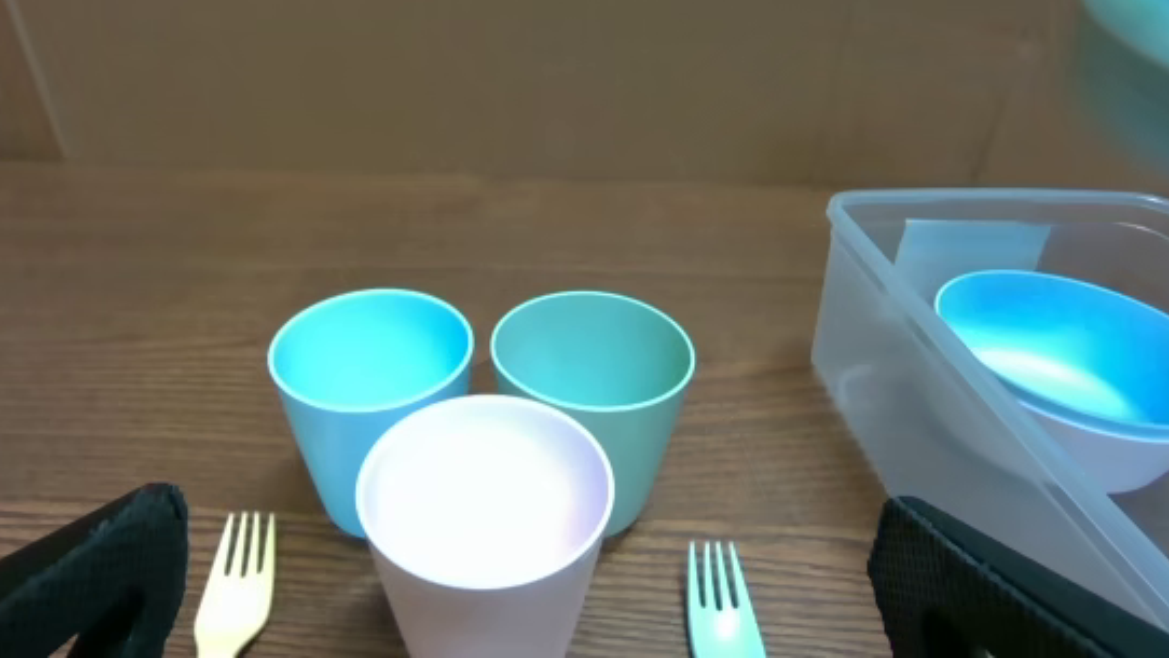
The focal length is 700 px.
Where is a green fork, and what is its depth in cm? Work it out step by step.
Position in the image: (721, 624)
Endpoints: (689, 602), (749, 598)
Apparent span = √((749 − 689)² + (602 − 598)²) = 60 px
Actual span ≈ 2.3 cm
Distance from the camera = focal length × actual span / apparent span = 700 × 2.3 / 60 = 26.8 cm
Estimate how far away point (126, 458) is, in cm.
32.5
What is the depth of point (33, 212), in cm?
53.9
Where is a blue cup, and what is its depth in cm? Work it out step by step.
Position in the image: (372, 352)
Endpoints: (304, 457), (421, 294)
Apparent span = √((421 − 304)² + (457 − 294)²) = 201 px
Actual span ≈ 7.8 cm
Distance from the camera = focal length × actual span / apparent span = 700 × 7.8 / 201 = 27.2 cm
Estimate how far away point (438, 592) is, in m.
0.181
